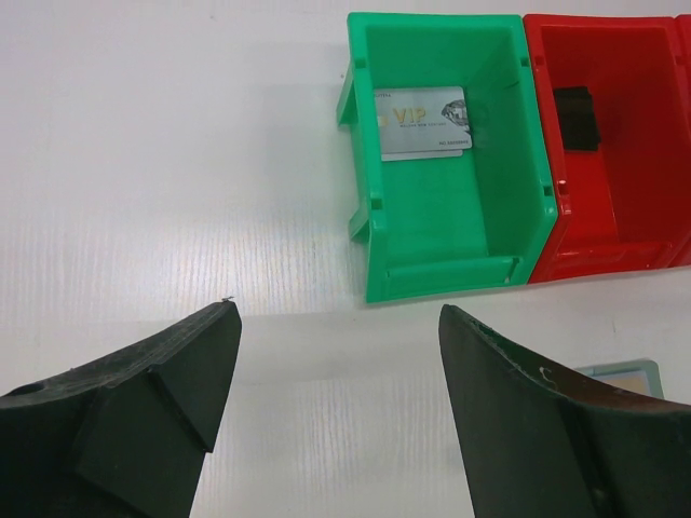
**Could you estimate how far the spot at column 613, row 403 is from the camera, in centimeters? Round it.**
Around 6 centimeters.

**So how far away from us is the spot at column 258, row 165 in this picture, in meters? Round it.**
It's about 0.32 meters away.

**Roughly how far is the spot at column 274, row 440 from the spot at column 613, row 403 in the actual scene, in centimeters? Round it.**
I get 27 centimeters.

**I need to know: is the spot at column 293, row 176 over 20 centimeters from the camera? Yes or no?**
Yes.

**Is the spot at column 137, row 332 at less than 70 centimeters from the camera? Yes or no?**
Yes.

